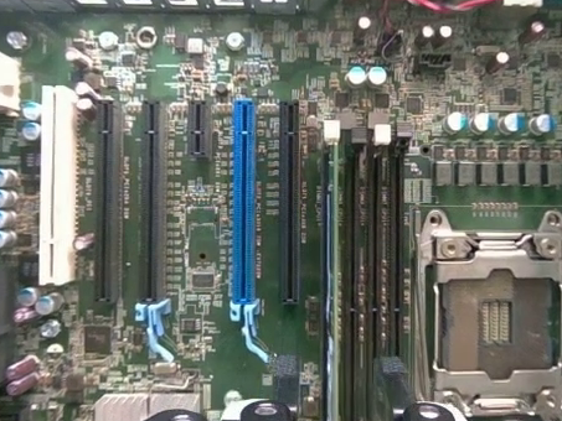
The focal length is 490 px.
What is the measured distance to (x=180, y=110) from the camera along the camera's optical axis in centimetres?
23.0

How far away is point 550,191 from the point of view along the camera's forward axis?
0.736 ft

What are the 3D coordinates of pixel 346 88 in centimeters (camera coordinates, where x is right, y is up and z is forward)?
(3.1, 5.8, 22.7)

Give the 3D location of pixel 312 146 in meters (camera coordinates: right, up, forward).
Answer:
(0.015, 0.030, 0.227)

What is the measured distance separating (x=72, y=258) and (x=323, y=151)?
124 millimetres

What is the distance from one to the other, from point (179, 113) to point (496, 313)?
17.6 centimetres

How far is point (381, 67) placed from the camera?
0.740 feet

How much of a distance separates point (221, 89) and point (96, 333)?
12.7 centimetres

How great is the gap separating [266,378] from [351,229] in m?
0.080

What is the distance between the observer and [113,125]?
0.724 feet

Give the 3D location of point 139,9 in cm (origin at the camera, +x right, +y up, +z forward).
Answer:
(-6.6, 9.4, 22.7)

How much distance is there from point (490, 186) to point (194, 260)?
144mm

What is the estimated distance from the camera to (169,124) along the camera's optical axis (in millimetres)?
230

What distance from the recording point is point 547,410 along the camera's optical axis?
22.1 centimetres

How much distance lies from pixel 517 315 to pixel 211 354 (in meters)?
0.144

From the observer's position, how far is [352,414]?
0.739 feet

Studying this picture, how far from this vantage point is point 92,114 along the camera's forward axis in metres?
0.225

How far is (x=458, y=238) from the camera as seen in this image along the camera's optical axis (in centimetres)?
22.2
